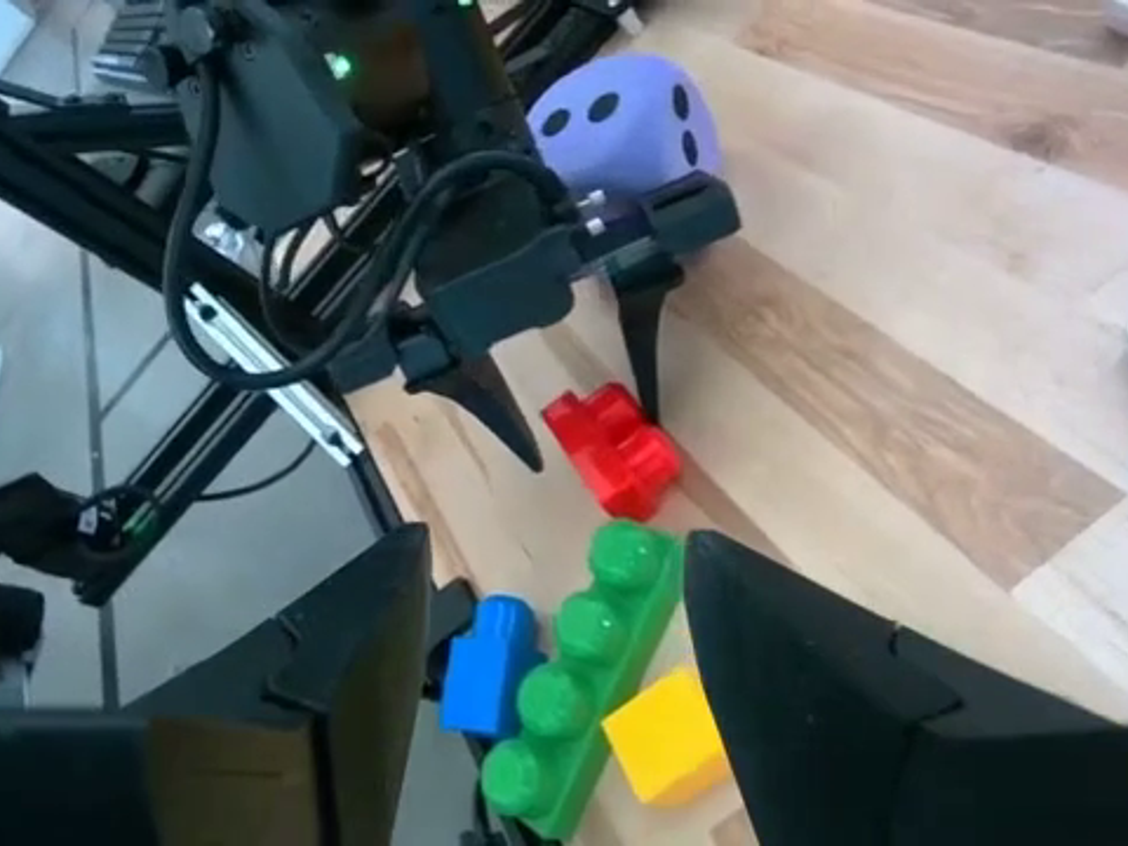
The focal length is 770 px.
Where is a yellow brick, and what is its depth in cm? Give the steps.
Pixel: (661, 734)
Opposite edges: (646, 689), (688, 801)
Apparent size = √((688 − 646)² + (801 − 689)²) = 120 px
True size ≈ 4.1 cm
Depth = focal length × true size ÷ apparent size = 770 × 4.1 ÷ 120 = 26.3 cm
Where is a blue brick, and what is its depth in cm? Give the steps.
Pixel: (487, 666)
Opposite edges: (470, 734), (512, 597)
Apparent size = √((512 − 470)² + (734 − 597)²) = 143 px
True size ≈ 5.9 cm
Depth = focal length × true size ÷ apparent size = 770 × 5.9 ÷ 143 = 31.8 cm
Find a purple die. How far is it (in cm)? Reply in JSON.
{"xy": [623, 118], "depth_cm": 32.3}
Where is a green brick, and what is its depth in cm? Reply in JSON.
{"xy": [586, 647], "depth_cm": 29.3}
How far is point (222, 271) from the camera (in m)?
0.500
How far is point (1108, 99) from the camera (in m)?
0.291
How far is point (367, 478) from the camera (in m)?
0.475
